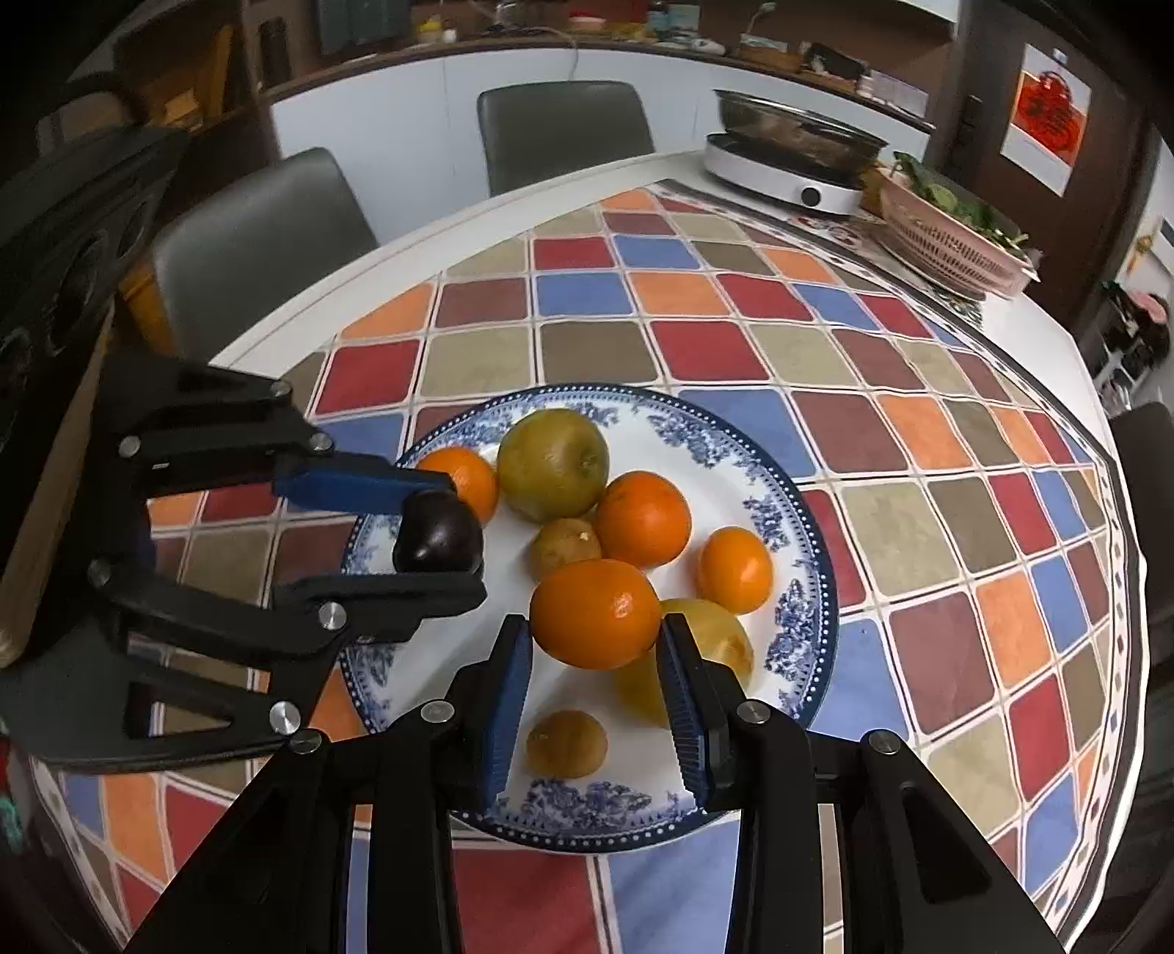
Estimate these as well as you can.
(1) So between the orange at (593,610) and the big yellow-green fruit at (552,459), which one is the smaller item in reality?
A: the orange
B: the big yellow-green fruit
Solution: A
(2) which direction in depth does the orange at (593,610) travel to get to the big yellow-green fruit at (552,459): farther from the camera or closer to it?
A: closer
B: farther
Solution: B
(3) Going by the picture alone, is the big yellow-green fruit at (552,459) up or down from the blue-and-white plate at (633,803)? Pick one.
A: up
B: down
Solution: A
